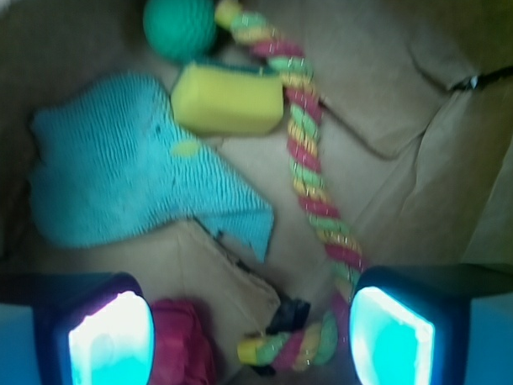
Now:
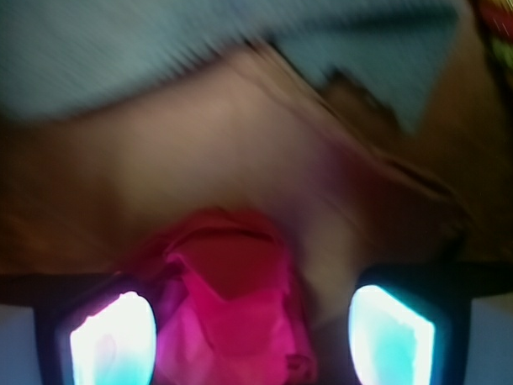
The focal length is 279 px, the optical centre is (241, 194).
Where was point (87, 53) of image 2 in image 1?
[110, 221]
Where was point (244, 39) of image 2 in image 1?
[179, 222]
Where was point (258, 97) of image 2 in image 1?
[189, 241]
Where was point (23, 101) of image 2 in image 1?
[72, 238]
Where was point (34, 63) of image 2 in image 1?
[82, 221]
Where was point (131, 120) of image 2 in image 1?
[124, 249]
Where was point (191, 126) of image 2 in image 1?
[155, 253]
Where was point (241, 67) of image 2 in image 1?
[181, 227]
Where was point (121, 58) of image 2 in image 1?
[126, 225]
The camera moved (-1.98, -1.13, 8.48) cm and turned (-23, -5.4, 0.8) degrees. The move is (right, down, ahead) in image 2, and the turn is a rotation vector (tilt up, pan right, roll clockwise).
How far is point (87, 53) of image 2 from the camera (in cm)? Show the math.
In image 1: (110, 221)
Lens distortion: too large to triangulate
Depth by eye: about 6.5 cm
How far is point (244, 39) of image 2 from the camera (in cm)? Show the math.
In image 1: (179, 222)
Lens distortion: small
Corrected for the turn = (179, 222) rotated by (23, 5.4, -0.8) degrees = (204, 108)
Disparity in y = 108 - 39 = 69 px
Pixels from centre = 108 - 194 = -86 px
Depth = (focal length * move down - pixels from centre * move ahead) / disparity = (279 * (-1.13) - (-86) * 8.48) / 69 = (-315.27 - (-729.28)) / 69 = 414.01 / 69 = 6.0 cm
